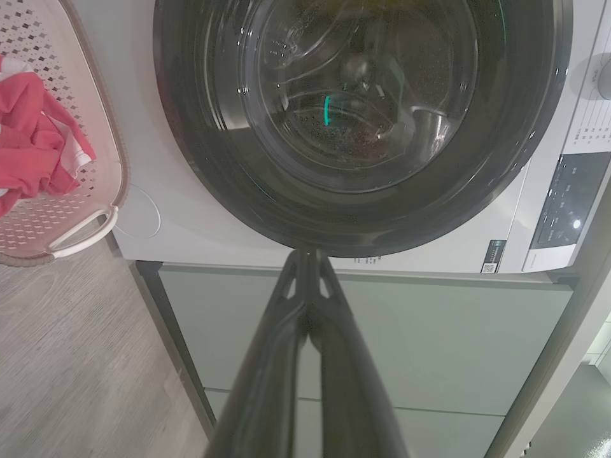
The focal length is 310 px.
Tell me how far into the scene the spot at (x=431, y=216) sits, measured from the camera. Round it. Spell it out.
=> Eighteen inches.
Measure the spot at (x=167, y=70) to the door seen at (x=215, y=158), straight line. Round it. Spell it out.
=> Five inches.
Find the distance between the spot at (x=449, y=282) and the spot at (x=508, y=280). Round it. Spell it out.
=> Four inches.
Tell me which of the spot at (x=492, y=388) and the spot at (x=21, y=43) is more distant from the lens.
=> The spot at (x=492, y=388).
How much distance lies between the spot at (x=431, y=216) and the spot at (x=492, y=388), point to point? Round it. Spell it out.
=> Twenty inches.
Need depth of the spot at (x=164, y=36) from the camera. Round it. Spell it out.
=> Fifteen inches.
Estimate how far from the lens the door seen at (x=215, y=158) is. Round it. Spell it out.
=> Eighteen inches.
